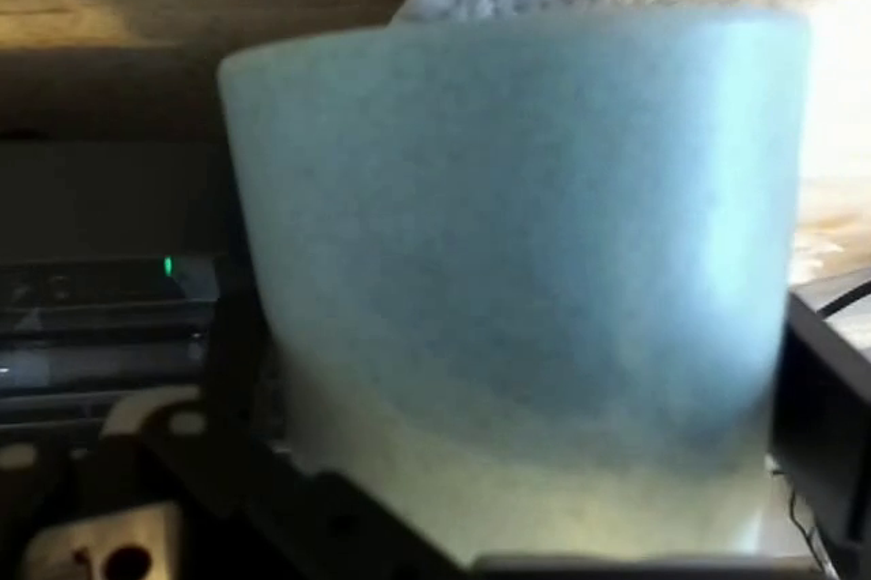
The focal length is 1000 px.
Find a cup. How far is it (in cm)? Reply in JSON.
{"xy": [521, 214], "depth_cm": 11.1}
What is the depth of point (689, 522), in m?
0.13
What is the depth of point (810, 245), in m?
0.41
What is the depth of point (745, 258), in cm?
12.2
